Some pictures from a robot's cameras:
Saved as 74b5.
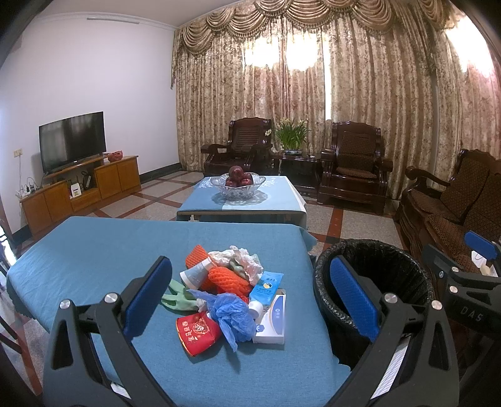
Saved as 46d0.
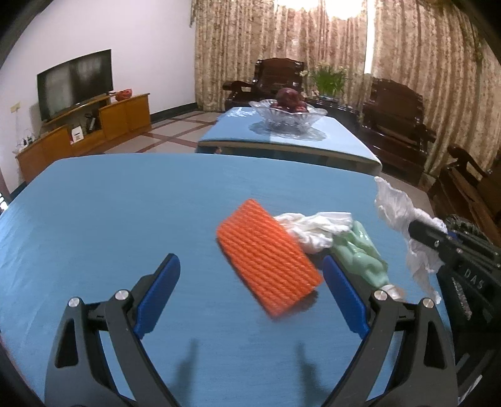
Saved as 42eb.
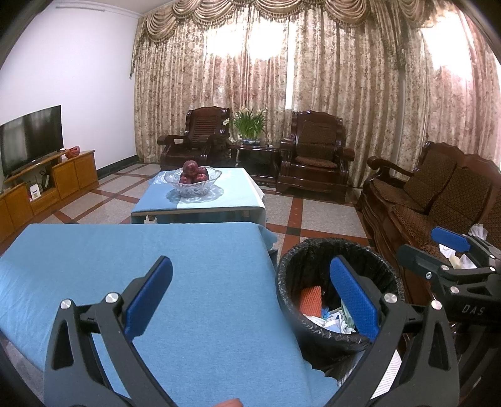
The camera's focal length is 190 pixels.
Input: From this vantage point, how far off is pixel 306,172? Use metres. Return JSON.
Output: {"value_m": 2.02}
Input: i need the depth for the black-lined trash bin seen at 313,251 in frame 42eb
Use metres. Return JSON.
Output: {"value_m": 0.52}
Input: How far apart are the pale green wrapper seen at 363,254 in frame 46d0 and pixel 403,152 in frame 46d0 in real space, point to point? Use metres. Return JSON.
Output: {"value_m": 1.89}
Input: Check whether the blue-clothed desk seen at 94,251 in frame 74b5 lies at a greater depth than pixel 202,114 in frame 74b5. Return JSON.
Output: {"value": false}
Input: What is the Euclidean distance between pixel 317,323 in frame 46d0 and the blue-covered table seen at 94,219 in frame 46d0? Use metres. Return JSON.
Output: {"value_m": 0.37}
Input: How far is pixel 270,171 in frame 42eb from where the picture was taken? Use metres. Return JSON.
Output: {"value_m": 2.34}
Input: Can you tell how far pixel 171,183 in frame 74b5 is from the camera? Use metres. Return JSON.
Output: {"value_m": 3.08}
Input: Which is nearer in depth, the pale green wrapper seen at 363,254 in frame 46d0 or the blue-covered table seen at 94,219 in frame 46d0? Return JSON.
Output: {"value": "pale green wrapper"}
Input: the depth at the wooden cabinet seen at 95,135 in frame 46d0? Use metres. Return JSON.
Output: {"value_m": 1.71}
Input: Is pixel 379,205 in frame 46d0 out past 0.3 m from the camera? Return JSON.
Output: {"value": false}
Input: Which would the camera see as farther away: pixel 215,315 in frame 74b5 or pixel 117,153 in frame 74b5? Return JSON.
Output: {"value": "pixel 117,153 in frame 74b5"}
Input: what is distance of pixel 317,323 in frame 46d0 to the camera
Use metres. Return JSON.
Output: {"value_m": 0.16}
